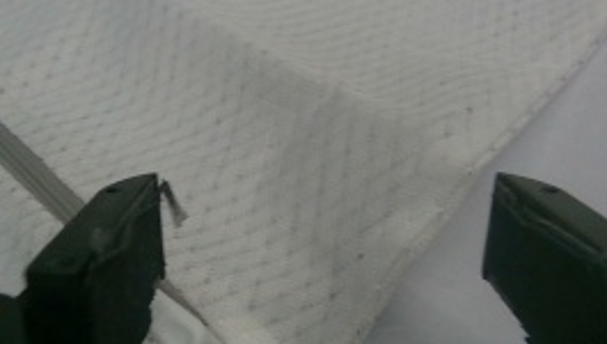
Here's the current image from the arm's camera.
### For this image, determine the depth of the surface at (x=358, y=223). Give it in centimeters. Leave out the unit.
14.7

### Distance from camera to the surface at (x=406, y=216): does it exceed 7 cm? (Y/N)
Y

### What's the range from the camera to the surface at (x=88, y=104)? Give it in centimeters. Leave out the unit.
18.0

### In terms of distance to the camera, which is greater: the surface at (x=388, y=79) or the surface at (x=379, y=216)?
surface at (x=388, y=79)

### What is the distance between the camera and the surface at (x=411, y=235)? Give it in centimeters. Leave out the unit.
14.3

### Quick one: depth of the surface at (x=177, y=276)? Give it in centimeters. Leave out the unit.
14.4

